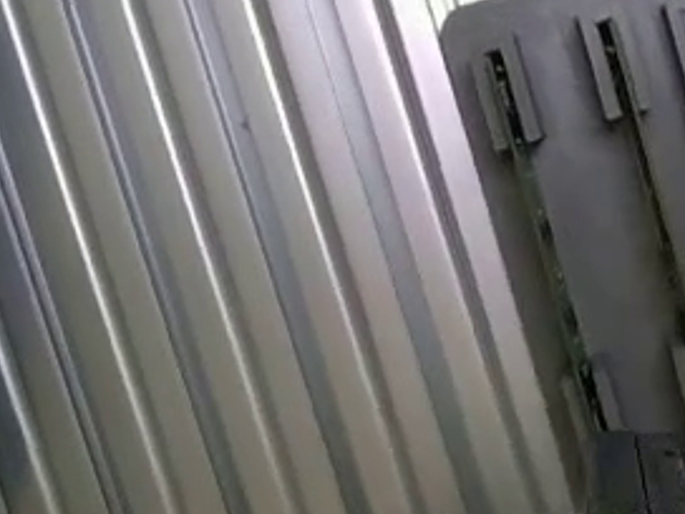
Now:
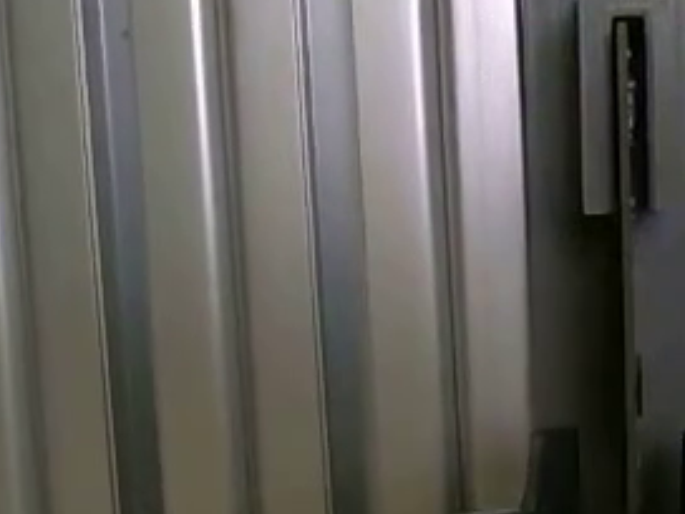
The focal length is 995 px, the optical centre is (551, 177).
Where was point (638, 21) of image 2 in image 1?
[496, 52]
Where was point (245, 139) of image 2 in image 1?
[321, 163]
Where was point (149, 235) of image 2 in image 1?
[283, 225]
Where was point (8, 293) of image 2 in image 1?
[217, 275]
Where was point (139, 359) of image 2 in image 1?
[293, 292]
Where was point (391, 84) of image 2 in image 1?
[389, 115]
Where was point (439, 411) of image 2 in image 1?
[456, 279]
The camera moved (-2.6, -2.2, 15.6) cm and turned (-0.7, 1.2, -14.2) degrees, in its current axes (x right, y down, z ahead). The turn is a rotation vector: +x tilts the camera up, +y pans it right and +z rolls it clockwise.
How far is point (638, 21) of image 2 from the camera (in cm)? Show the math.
Match in image 1: (496, 52)
Lens distortion: small
With the camera's turn undone = (496, 52) rotated by (0.7, -1.2, 14.2) degrees = (509, 27)
Disparity in x = 509 - 638 = -129 px
Pixels from centre = 509 - 551 = -42 px
Depth = (focal length * move right - pixels from centre * move ahead) / disparity = (995 * (-2.6) - (-42) * 15.6) / (-129) = (-2587 - (-655.2)) / (-129) = -1931.8 / (-129) = 15.0 cm
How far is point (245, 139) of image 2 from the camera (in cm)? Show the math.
Match in image 1: (321, 163)
Lens distortion: small
With the camera's turn undone = (321, 163) rotated by (0.7, -1.2, 14.2) degrees = (311, 92)
Disparity in x = 311 - 245 = 66 px
Pixels from centre = 311 - 551 = -240 px
Depth = (focal length * move right - pixels from centre * move ahead) / disparity = (995 * (-2.6) - (-240) * 15.6) / 66 = (-2587 - (-3744)) / 66 = 1157 / 66 = 17.5 cm
